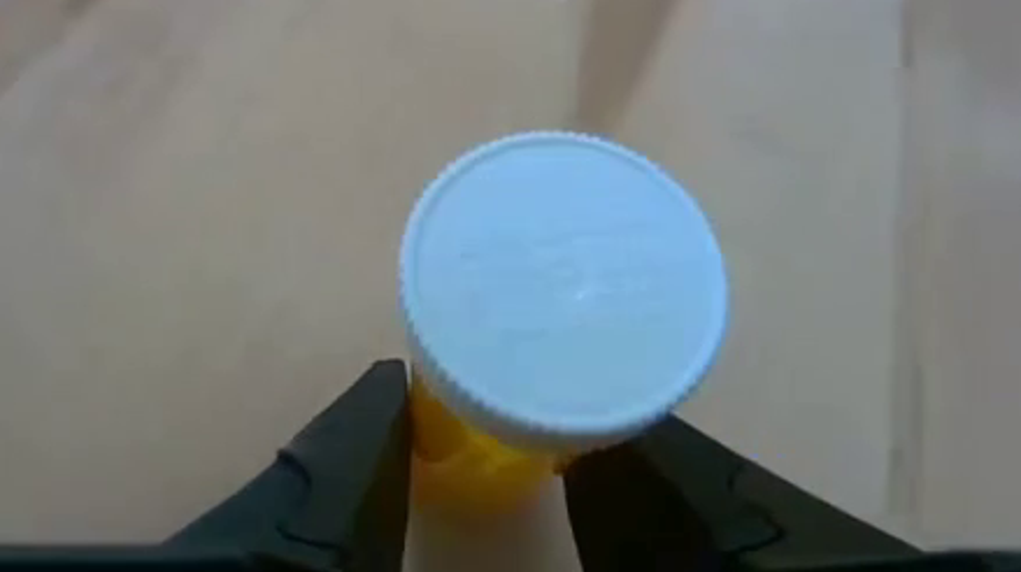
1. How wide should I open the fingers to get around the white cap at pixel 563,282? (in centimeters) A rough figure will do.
About 3 centimetres, judging by the image.
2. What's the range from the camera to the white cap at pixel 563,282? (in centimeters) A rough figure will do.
About 7 centimetres.
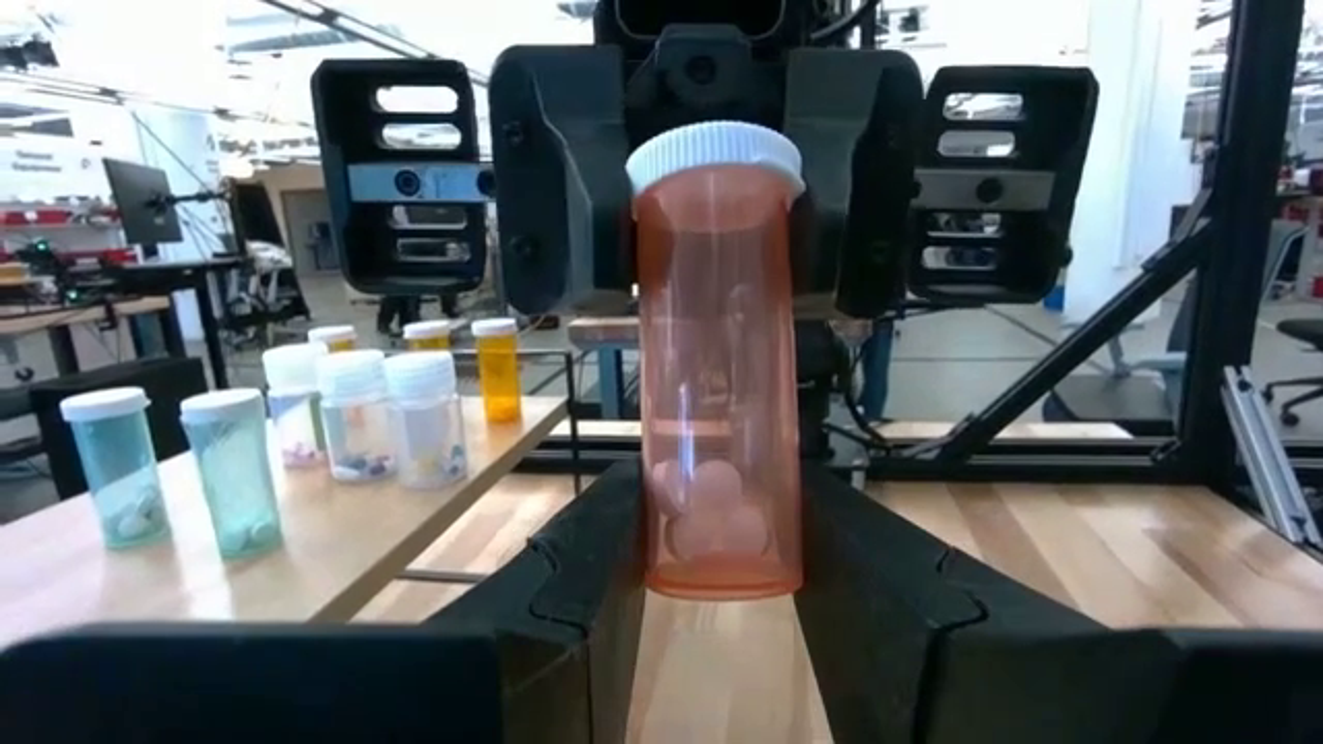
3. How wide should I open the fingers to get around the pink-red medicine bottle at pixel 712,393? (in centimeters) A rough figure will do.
About 2 centimetres, judging by the image.
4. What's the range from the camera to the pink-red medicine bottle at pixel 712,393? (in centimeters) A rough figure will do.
About 9 centimetres.
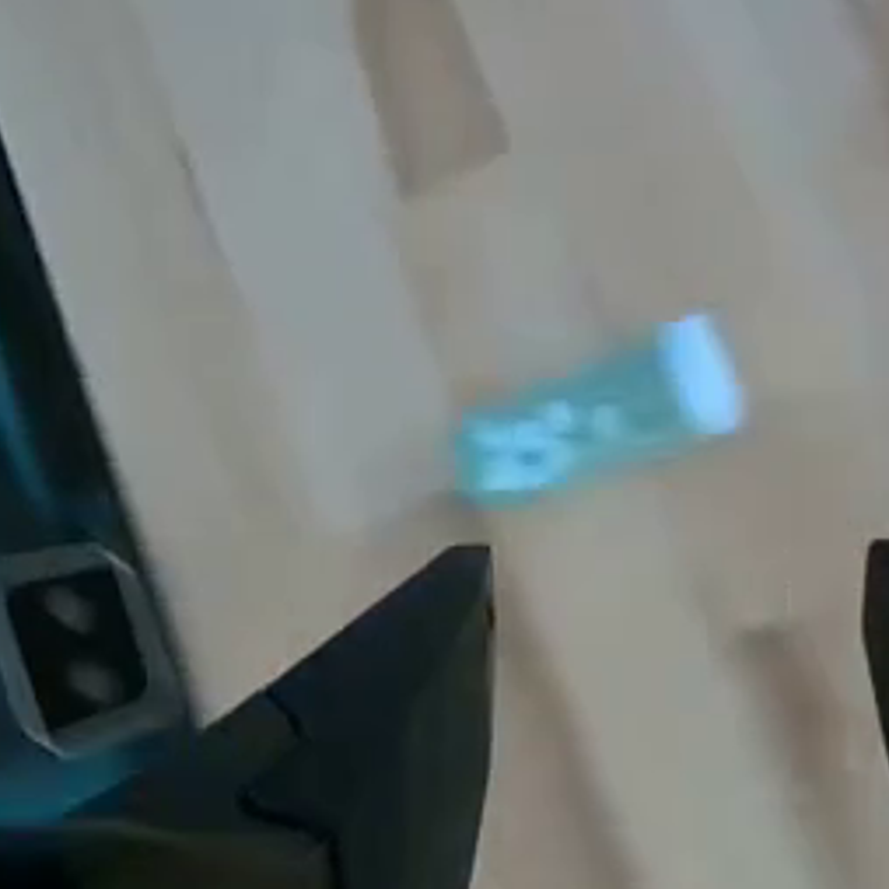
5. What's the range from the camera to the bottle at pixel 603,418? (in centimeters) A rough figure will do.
About 25 centimetres.
